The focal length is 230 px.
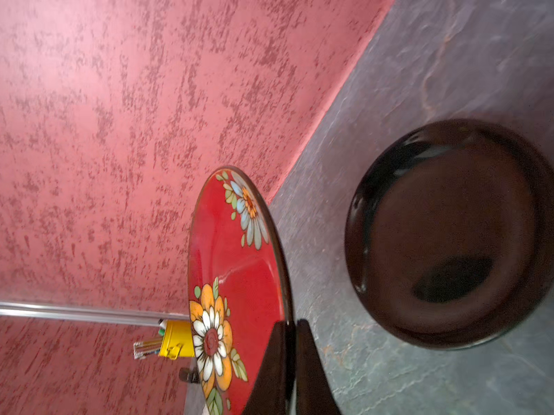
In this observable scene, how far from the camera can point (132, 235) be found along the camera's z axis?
0.595 meters

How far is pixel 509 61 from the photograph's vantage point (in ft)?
0.495

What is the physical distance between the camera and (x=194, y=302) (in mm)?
212

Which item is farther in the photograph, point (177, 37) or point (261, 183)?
point (261, 183)

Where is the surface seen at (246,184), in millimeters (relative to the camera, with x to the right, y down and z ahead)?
(-16, -11, 123)

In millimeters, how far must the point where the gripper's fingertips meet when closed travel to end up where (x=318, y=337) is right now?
193

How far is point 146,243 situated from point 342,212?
0.548 m

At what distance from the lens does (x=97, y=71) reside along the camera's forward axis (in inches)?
13.41

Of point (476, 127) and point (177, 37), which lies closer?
point (476, 127)

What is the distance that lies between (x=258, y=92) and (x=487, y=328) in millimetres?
378

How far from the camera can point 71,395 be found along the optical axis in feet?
2.375

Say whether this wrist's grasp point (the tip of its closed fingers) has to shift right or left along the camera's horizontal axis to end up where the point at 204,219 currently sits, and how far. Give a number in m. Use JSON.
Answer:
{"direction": "left", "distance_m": 0.063}

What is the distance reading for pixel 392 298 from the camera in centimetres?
17.5

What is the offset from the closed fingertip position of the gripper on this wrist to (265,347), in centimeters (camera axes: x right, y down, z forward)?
(-1.1, 2.2, 3.2)

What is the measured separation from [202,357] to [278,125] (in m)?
0.347

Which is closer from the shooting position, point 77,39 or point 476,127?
point 476,127

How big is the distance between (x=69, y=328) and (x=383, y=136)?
1085 millimetres

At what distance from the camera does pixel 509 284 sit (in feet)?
0.376

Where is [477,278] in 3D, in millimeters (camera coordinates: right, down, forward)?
(116, 38, 129)

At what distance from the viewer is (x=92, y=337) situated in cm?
82.4

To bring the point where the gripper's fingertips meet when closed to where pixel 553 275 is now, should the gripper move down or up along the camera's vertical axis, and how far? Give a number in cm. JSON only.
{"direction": "up", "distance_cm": 2.0}

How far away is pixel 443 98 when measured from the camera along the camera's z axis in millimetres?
190

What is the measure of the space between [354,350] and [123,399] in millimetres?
902

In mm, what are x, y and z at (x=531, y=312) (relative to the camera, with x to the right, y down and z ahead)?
(120, 46, 105)

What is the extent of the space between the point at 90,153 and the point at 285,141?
0.353m

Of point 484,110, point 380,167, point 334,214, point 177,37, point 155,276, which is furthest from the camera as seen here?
point 155,276

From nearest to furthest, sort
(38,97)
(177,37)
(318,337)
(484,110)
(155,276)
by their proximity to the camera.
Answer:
(484,110), (318,337), (177,37), (38,97), (155,276)
